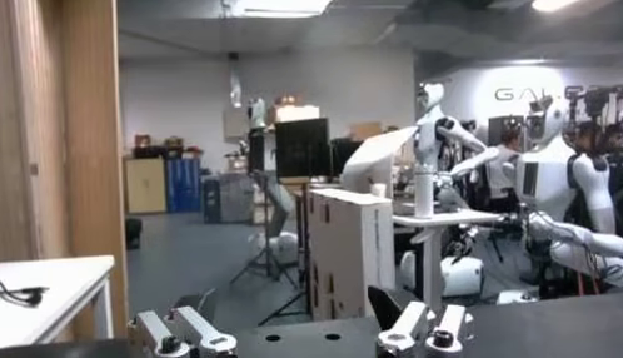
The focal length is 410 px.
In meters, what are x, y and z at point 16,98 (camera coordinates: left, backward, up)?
(1.214, -1.602, 0.334)

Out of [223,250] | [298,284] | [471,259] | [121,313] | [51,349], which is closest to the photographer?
[51,349]

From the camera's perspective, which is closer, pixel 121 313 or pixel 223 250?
pixel 121 313

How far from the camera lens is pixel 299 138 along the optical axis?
7.603ft

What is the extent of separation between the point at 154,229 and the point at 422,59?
5.066 meters

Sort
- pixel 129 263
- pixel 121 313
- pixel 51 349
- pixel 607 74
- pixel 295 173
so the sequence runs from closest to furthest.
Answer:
1. pixel 51 349
2. pixel 121 313
3. pixel 295 173
4. pixel 129 263
5. pixel 607 74

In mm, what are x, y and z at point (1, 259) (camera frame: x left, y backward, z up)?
(1325, -1627, -342)

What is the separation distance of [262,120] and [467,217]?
262.4cm

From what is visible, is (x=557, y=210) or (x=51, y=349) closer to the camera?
(x=51, y=349)

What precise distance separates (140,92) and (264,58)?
2362 mm

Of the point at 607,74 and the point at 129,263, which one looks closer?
the point at 129,263

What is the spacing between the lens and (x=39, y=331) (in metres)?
0.637

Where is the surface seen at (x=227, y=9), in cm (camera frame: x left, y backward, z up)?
(120.1, -579.9, 237.9)

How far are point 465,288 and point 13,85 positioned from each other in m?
2.867

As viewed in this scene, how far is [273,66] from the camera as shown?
24.427 ft

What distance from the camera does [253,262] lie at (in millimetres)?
3638

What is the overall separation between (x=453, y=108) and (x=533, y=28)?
5.534 ft

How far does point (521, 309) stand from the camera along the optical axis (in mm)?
667

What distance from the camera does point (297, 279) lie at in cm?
349.0

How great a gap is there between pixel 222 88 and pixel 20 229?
6.180 metres

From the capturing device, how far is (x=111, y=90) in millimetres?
1876

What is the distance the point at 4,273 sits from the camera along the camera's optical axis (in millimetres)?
939

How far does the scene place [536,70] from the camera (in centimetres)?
700.8
